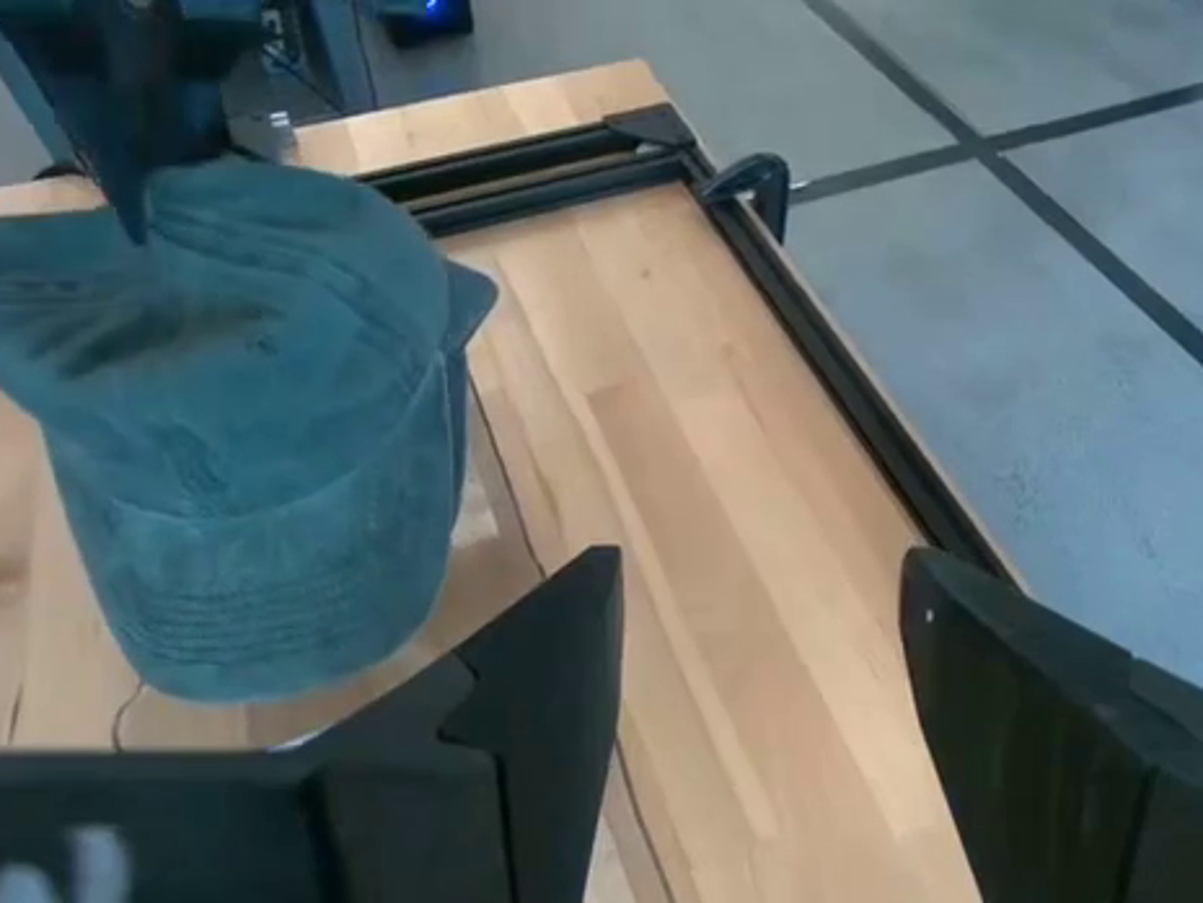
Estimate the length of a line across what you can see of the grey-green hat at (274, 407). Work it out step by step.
Physical span ~ 19.2 cm
Endpoints: (151, 183), (402, 639)
Span in pixels = sqrt((402 - 151)**2 + (639 - 183)**2) = 521 px
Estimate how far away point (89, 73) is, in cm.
24.5
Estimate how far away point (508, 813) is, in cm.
6.4
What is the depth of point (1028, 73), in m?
2.484
